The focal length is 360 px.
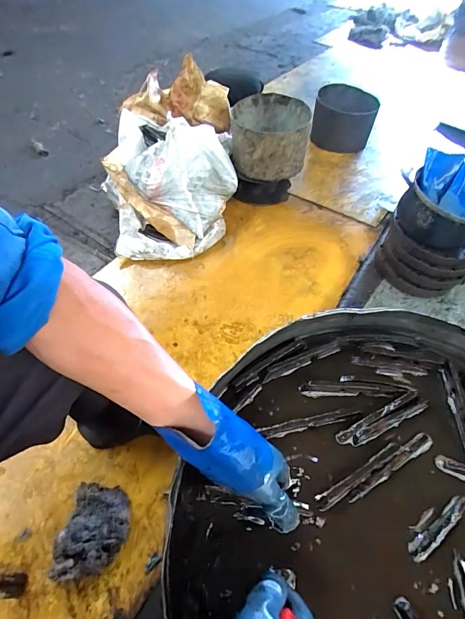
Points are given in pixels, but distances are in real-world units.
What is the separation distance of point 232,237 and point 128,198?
0.373 metres

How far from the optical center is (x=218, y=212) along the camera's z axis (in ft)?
4.210

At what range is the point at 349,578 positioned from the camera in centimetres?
39.4

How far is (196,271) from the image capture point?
3.896 ft

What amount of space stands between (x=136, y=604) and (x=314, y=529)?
1.509ft

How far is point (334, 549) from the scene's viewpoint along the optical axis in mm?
412

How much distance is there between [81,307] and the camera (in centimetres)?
35.0

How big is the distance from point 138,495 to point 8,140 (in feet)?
5.374

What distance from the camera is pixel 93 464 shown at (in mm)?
810

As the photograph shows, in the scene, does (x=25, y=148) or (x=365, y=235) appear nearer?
(x=365, y=235)

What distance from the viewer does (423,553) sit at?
41.2 centimetres

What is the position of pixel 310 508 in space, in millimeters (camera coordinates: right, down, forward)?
(94, 243, 439)

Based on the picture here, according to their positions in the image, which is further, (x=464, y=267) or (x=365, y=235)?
(x=365, y=235)

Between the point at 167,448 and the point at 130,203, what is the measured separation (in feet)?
2.607

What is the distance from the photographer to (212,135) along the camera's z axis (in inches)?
50.74

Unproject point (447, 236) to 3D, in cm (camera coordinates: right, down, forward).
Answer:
(57.0, -19.3, 95.6)

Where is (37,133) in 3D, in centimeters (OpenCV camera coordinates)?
(-85.1, -76.7, 157.2)

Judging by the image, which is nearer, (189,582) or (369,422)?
(189,582)

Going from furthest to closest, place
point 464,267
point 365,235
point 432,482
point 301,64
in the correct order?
point 301,64
point 365,235
point 464,267
point 432,482

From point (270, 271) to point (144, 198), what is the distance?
47.4 centimetres

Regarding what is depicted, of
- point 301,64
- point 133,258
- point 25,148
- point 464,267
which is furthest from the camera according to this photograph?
point 301,64

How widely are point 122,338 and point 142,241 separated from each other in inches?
34.37

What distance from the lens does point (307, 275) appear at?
48.63 inches
